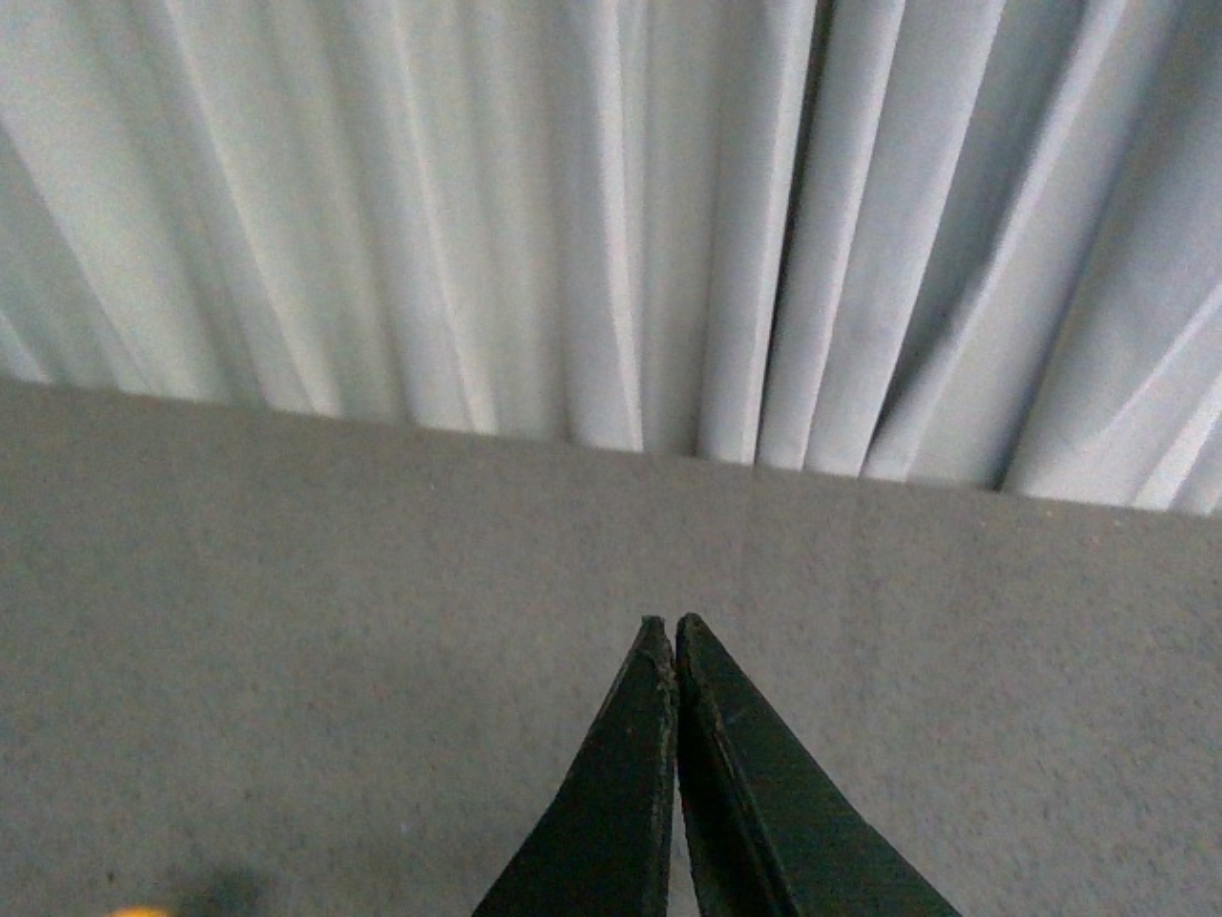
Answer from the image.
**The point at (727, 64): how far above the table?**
0.272 metres

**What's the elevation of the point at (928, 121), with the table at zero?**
0.251 metres

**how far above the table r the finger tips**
0.250 metres

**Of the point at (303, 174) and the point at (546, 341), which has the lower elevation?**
The point at (546, 341)

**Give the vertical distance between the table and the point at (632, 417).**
0.031 metres

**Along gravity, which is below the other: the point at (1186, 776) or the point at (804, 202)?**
The point at (1186, 776)

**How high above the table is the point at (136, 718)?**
0.000 metres

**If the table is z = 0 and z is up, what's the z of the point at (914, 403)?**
0.074 metres

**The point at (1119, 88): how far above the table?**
0.266 metres

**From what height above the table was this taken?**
0.325 metres

